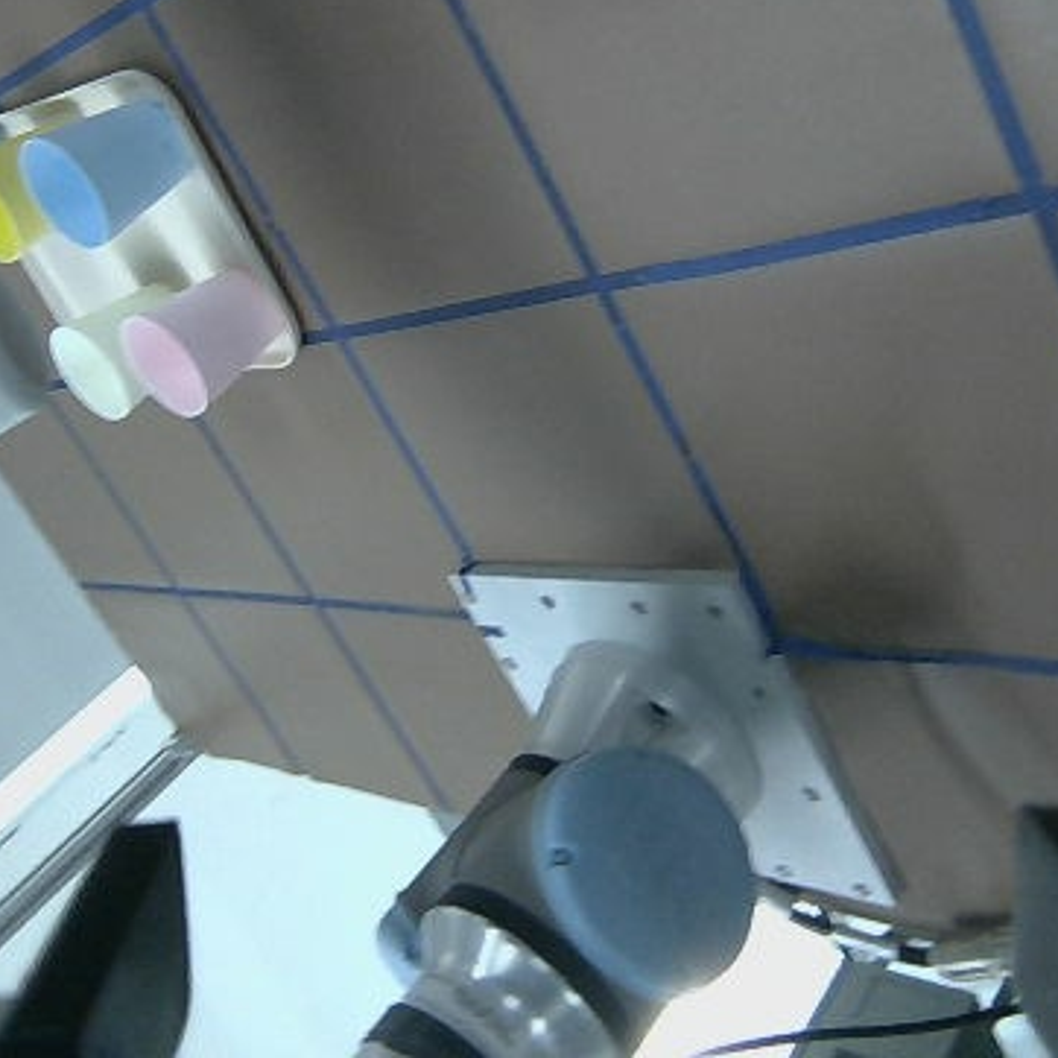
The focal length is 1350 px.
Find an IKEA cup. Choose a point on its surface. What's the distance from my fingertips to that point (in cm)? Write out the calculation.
Where the fingertips would meet: at (593, 856), depth ≈ 16.0 cm
IKEA cup: at (188, 349), depth ≈ 84.3 cm
Forward = object depth − fingertip depth = 84.3 − 16.0 = 68.3 cm
Right of the fingertips ≈ -20.6 cm
Down from the fingertips ≈ -6.0 cm
Total distance = √(forward² + right² + down²) = √(68.3² + (-20.6)² + (-6.0)²) = 71.6 cm
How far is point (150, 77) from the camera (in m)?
0.842
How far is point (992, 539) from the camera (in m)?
0.632
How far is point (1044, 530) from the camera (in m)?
0.611
